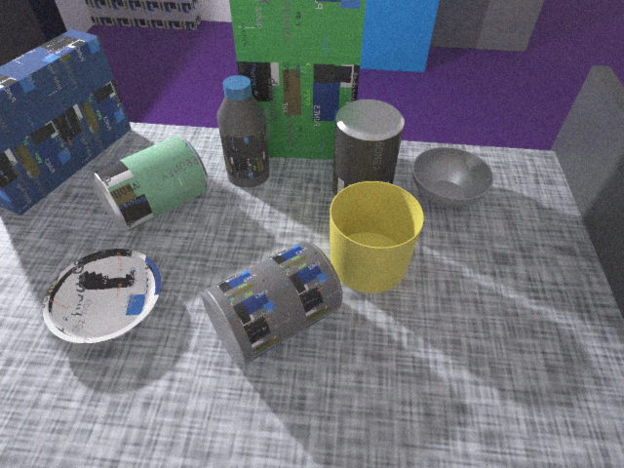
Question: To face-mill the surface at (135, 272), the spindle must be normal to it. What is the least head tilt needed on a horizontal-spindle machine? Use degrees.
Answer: 42 degrees

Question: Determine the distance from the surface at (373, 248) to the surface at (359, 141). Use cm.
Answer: 12.6cm

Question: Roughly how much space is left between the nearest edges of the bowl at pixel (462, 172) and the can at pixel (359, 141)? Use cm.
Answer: 2.1cm

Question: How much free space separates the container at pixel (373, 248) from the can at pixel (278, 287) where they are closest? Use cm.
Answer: 2.3cm

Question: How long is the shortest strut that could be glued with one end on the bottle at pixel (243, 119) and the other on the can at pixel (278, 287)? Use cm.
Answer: 14.7cm

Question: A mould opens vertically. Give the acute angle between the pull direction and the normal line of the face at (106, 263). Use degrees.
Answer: 53 degrees

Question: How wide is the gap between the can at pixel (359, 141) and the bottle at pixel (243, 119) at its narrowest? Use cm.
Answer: 8.4cm

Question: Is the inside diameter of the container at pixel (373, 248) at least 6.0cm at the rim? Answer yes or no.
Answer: Yes

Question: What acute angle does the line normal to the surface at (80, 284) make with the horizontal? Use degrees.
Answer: 41 degrees

